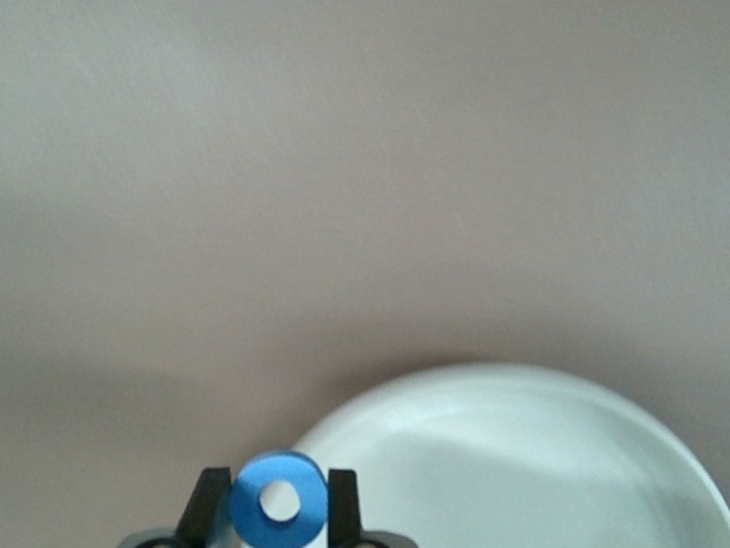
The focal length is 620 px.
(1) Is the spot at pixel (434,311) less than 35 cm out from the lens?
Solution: yes
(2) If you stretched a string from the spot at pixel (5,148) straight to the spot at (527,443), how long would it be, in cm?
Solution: 24.9 cm
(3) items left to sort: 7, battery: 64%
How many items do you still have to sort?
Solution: I have 7 items left to sort.
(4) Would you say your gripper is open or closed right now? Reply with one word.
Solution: Closed
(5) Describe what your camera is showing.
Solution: A gripper with black fingers is holding a blue ring next to a round white dish on a plain greyish-beige surface.
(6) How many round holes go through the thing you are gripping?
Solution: Just one.
